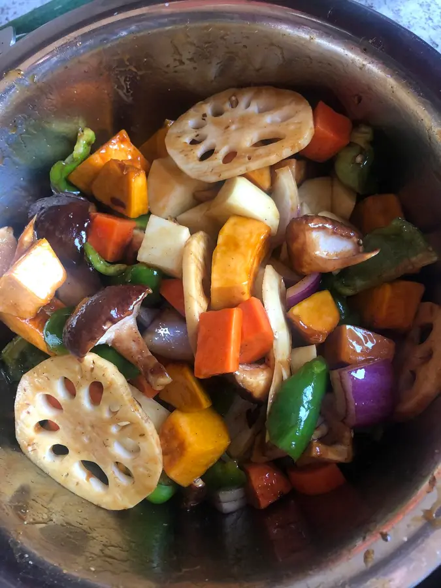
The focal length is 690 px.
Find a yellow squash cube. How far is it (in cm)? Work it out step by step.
Location: (192, 443)
Endpoints: (170, 477), (213, 410)
Size in the image = √((213 − 170)² + (477 − 410)²) = 80 px
Physical size ≈ 3.1 cm
Depth = focal length × physical size / size in the image = 690 × 3.1 / 80 = 26.7 cm
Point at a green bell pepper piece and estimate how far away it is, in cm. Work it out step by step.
Location: (298, 408)
Endpoints: (282, 449), (319, 357)
Size in the image = √((319 − 282)² + (449 − 357)²) = 99 px
Physical size ≈ 3.8 cm
Depth = focal length × physical size / size in the image = 690 × 3.8 / 99 = 26.5 cm
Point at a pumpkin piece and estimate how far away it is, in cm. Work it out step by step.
Location: (237, 261)
Endpoints: (222, 308), (251, 218)
Size in the image = √((251 − 222)² + (308 − 218)²) = 95 px
Physical size ≈ 3.7 cm
Depth = focal length × physical size / size in the image = 690 × 3.7 / 95 = 26.9 cm
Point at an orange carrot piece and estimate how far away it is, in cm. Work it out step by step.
Location: (218, 342)
Endpoints: (210, 377), (227, 308)
Size in the image = √((227 − 210)² + (377 − 308)²) = 71 px
Physical size ≈ 2.7 cm
Depth = focal length × physical size / size in the image = 690 × 2.7 / 71 = 26.2 cm
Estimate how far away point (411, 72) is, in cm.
26.2
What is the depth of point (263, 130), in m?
0.289
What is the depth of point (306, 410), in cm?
26.2
